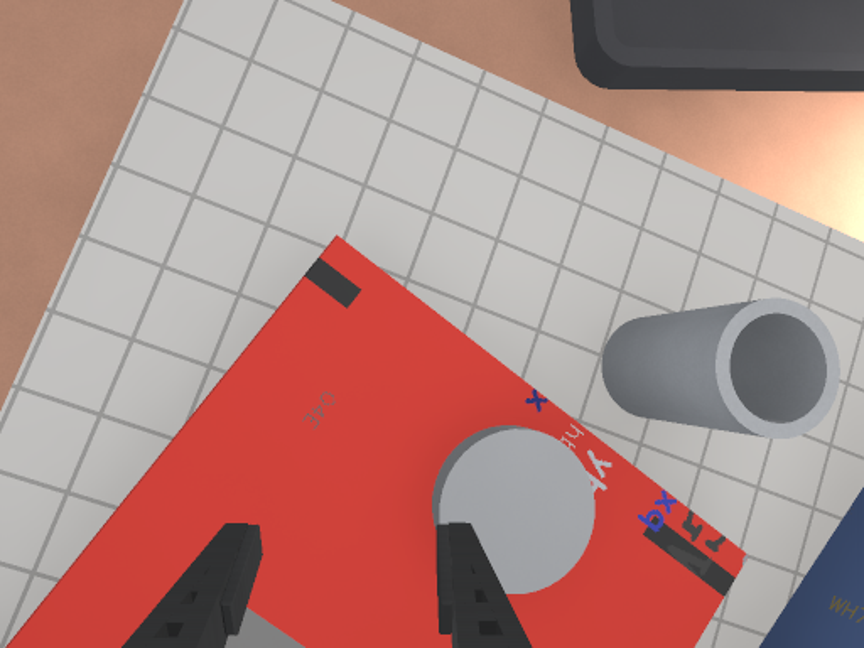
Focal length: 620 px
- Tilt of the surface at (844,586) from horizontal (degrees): 90
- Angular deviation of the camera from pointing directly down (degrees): 11
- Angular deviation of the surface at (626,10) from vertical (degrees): 90
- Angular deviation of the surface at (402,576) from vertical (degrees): 90
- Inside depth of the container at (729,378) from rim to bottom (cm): 5
